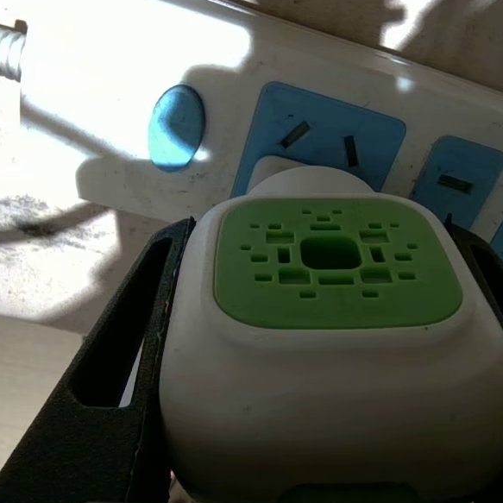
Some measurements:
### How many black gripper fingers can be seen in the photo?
Two

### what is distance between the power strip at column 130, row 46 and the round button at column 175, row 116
0.018 m

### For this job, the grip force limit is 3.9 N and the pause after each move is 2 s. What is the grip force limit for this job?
3.9 N

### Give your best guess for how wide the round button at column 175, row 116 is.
0.013 m

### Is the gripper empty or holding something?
Holding something

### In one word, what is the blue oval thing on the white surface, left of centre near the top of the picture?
Button

